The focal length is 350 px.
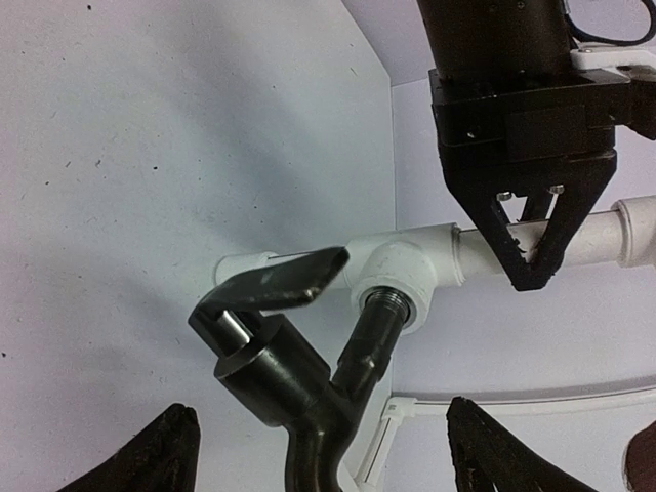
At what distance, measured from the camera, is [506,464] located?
0.06 meters

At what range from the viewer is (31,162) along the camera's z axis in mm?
144

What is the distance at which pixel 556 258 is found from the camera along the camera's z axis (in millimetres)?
136

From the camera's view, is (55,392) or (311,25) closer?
(55,392)

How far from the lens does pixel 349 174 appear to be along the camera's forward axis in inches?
19.30

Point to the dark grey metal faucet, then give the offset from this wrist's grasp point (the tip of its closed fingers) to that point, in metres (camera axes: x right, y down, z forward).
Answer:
[308, 379], offset (-0.006, -0.011, 0.008)

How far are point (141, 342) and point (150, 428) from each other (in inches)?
5.69

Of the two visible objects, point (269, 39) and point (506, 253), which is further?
point (269, 39)

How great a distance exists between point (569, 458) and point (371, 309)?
560 mm

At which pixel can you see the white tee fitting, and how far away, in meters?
(405, 261), 0.165 meters

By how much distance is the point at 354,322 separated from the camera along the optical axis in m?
0.46

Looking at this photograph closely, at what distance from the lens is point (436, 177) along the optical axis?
0.68 meters

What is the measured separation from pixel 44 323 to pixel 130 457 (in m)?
0.14

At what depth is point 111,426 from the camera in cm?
16.8

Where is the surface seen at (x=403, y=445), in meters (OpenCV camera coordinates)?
(0.149, 0.357, 0.555)

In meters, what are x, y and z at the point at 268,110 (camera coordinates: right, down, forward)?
(-0.053, -0.138, 0.337)

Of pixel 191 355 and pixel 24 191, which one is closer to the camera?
pixel 24 191

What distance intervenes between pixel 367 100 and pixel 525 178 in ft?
1.77

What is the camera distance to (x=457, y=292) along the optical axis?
596 mm
